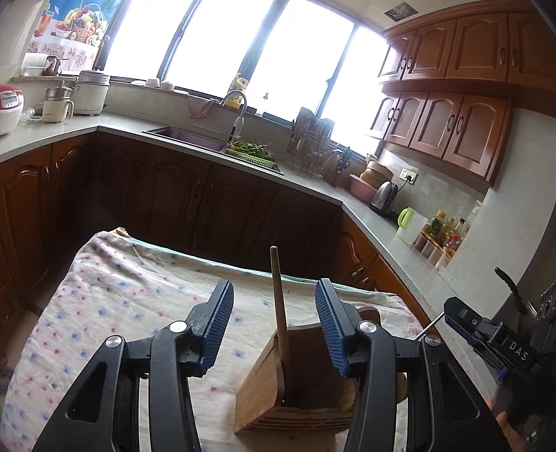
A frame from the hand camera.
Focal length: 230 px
### Please estimate how far the grey kitchen counter at (312,186) lies from the brown bamboo utensil box at (280,386).
3.9 ft.

### which is deeper the brown bamboo utensil box at (280,386) or the grey kitchen counter at (312,186)
The grey kitchen counter.

### dist the surface at (144,60) to the surface at (249,341)?
6.9 ft.

